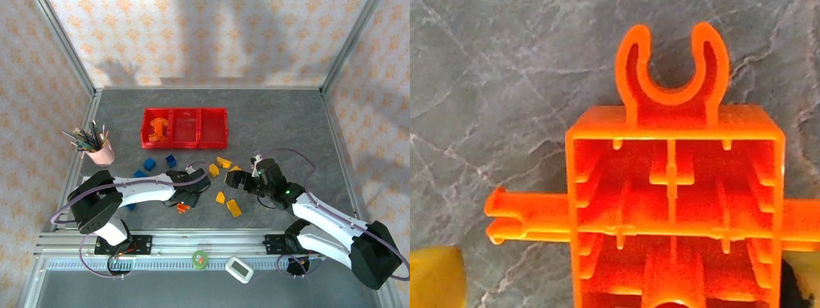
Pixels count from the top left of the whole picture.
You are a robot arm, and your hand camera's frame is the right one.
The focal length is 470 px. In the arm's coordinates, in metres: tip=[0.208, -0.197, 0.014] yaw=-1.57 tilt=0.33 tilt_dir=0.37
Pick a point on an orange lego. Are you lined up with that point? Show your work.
Orange lego: pixel (676, 219)
Spot straight below the gripper: (603, 269)
Error right in the picture ≈ 0.014 m
Error up in the picture ≈ 0.018 m
Picture right, in the arm's axes = (cos(yaw), sin(yaw)) = (cos(-1.57), sin(-1.57)) = (0.001, -1.000)
Picture up, in the arm's axes = (-sin(yaw), cos(yaw)) = (1.000, 0.001)
Move = error right * picture right + error up * picture up = 0.014 * (0.001, -1.000) + 0.018 * (1.000, 0.001) = (0.018, -0.014) m
New position = tip + move = (0.208, -0.197) + (0.018, -0.014) = (0.226, -0.211) m
Distance to move = sqrt(0.018^2 + (-0.014)^2) = 0.023 m
Lined up (within 0.02 m)? 0.023 >= 0.02, so no
